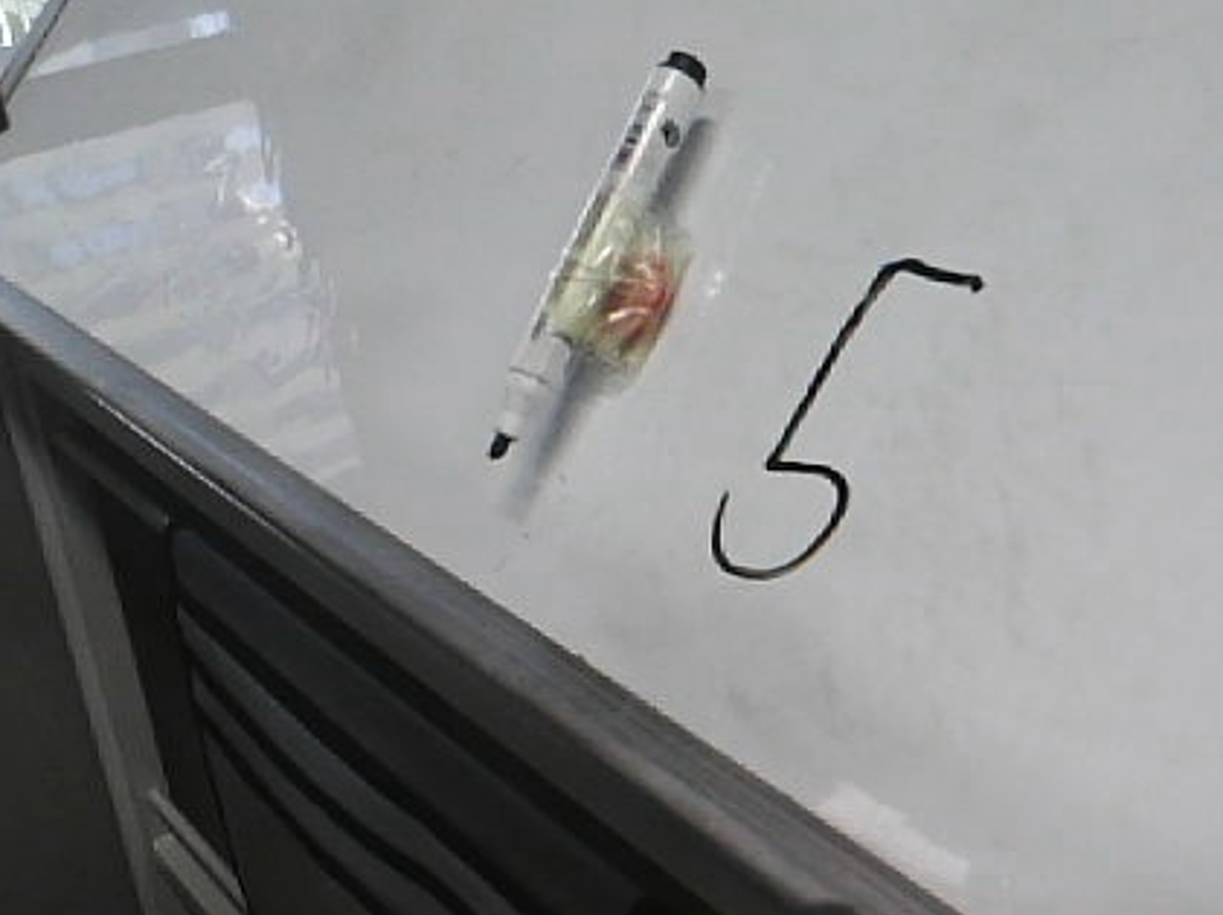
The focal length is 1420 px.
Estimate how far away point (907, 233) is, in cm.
38.0
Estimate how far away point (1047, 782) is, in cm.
30.2
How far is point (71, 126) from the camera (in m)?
0.731
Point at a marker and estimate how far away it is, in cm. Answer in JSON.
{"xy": [663, 111], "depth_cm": 41.9}
